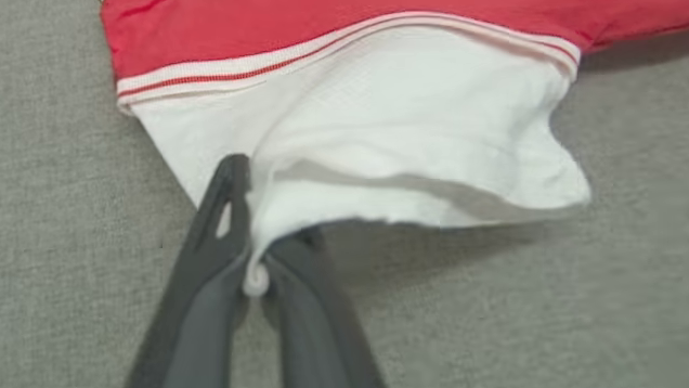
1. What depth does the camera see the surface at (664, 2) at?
22.4 centimeters.
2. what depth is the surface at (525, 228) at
18.5 centimeters.
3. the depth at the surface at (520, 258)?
18.0 centimeters.
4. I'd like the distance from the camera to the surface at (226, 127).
17.5 centimeters.
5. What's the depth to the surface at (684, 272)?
18.5 centimeters.
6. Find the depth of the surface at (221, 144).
17.1 centimeters.
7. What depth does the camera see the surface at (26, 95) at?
18.9 centimeters.
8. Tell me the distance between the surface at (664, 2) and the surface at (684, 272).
10.8 centimeters.
